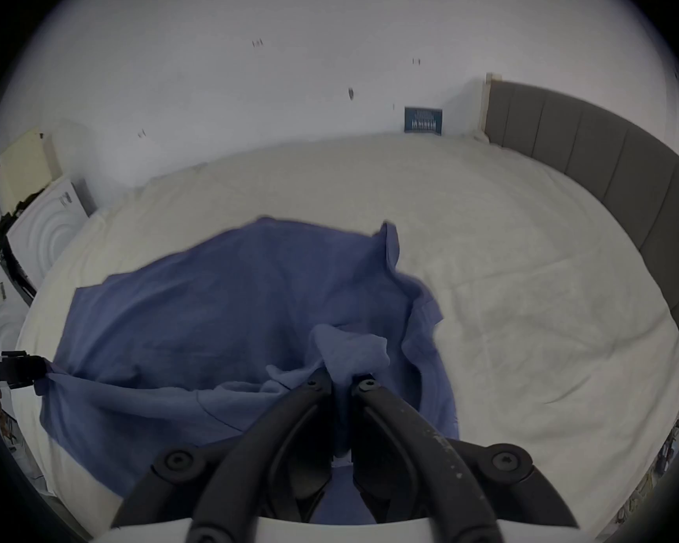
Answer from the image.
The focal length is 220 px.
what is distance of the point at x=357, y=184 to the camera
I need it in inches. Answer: 15.4 inches
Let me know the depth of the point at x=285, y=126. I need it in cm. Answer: 77.2 centimeters
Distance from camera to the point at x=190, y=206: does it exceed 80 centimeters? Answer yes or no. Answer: no
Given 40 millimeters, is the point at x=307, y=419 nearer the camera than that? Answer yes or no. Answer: no
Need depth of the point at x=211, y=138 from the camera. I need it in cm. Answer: 75.1 centimeters
